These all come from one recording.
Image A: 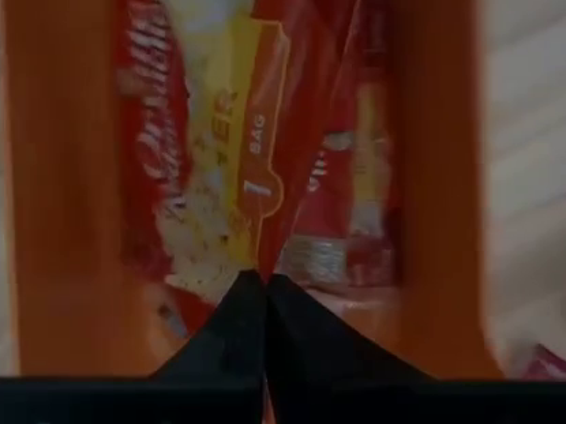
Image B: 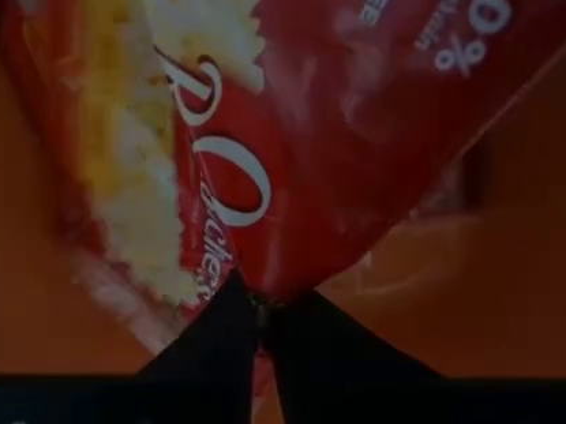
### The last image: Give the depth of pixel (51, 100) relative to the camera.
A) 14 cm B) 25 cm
A)

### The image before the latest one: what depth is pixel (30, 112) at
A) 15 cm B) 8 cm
A)

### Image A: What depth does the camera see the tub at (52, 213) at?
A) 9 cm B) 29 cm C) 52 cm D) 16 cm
D)

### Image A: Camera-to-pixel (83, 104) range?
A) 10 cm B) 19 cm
B)

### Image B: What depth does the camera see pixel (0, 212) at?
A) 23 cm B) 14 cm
B)

